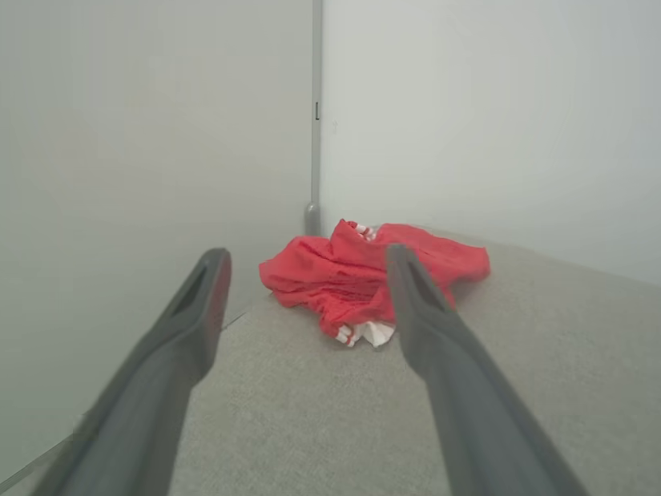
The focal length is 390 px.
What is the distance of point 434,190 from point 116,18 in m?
0.569

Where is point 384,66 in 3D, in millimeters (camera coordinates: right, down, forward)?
(100, -334, 701)

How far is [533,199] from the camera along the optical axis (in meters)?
0.655

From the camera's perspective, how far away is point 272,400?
0.290 metres

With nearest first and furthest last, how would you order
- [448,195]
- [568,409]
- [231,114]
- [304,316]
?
[568,409], [304,316], [231,114], [448,195]

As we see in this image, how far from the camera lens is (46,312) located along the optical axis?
1.507 ft

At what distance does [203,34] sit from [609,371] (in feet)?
1.989

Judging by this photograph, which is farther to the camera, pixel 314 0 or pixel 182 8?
pixel 314 0

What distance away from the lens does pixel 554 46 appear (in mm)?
552

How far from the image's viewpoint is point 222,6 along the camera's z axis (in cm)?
54.2

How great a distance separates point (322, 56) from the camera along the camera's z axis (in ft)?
2.496

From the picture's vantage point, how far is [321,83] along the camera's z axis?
787 mm

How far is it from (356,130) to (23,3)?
22.08 inches

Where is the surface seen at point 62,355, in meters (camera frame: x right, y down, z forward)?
(-0.342, 0.137, 0.493)

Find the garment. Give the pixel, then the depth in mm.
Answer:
(344, 278), 338 mm

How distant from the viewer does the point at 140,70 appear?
46.9cm

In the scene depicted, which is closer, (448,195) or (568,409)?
(568,409)

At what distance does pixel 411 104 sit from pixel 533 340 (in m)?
0.499
